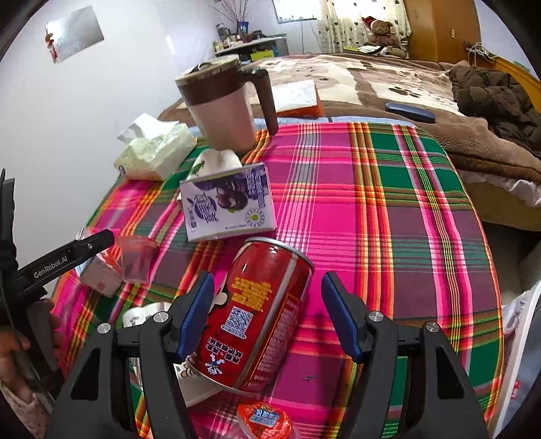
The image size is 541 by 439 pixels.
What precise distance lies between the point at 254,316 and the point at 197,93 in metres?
0.232

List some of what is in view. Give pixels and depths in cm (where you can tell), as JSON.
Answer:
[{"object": "bed", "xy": [372, 78], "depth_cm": 64.2}, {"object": "red jelly cup", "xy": [264, 421]}, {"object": "red drink can", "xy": [260, 317], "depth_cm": 9.3}, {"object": "clear red wrapper", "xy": [135, 260]}, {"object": "purple drink carton", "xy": [230, 202], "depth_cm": 15.0}]

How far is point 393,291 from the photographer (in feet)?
0.397

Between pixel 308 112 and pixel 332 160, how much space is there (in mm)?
134

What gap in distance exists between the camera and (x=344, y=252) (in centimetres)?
15.1

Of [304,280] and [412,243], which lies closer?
[304,280]

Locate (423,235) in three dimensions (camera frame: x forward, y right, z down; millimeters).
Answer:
(138, 132, 9)

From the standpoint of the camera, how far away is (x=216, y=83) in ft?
0.620

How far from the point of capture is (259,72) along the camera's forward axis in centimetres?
18.4

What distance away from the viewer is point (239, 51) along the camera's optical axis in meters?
1.681

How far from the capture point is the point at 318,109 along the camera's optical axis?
30.0cm

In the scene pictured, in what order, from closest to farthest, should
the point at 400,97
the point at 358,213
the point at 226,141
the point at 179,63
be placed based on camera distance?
the point at 358,213 < the point at 226,141 < the point at 400,97 < the point at 179,63

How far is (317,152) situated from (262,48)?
2262mm

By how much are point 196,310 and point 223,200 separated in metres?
0.088

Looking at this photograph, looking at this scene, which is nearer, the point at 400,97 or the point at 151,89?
the point at 400,97

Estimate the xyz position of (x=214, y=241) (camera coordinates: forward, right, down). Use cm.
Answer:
(18.7, -4.6, 1.6)

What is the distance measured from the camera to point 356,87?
0.550 meters

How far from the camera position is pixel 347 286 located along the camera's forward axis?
13.4 cm
